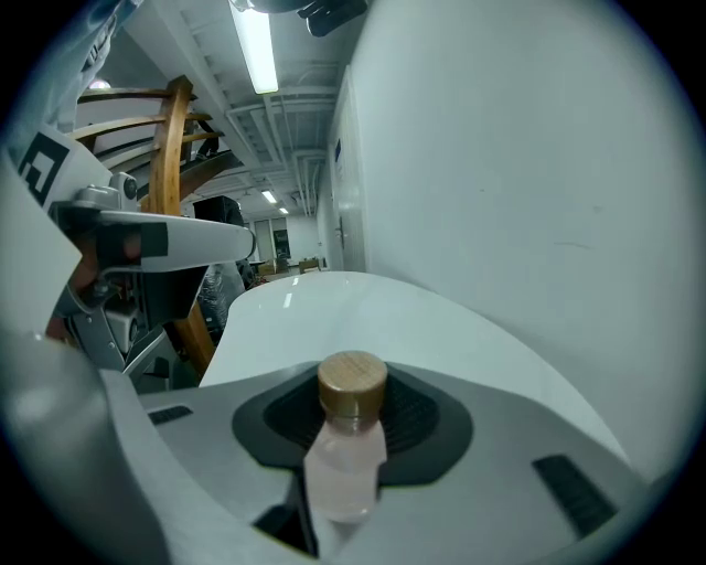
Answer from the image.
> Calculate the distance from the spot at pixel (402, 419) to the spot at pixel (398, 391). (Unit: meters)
0.016 meters
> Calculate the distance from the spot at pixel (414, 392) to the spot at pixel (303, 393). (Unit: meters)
0.051 meters
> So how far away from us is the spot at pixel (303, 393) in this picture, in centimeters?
6.9 centimeters
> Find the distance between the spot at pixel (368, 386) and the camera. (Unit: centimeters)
7.1 centimeters
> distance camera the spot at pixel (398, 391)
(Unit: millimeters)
71 millimeters
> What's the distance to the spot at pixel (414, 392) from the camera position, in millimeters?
64 millimeters
